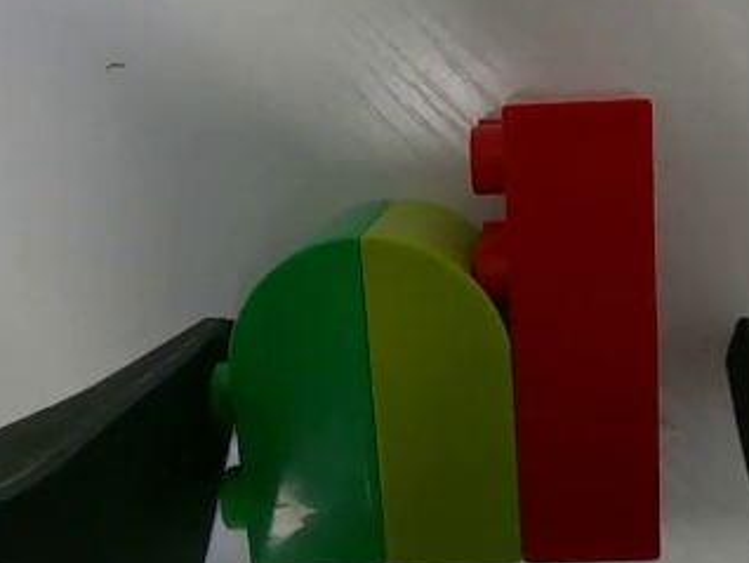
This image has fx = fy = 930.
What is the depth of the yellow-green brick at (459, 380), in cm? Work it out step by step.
Real size ≈ 1.8 cm
Edges: (373, 387), (510, 377)
Apparent size = sqrt((510 - 373)^2 + (387 - 377)^2) = 137 px
Depth = focal length * real size / apparent size = 930 * 1.8 / 137 = 12.2 cm
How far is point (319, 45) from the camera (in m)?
0.148
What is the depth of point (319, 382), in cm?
12.2
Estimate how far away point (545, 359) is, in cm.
12.1
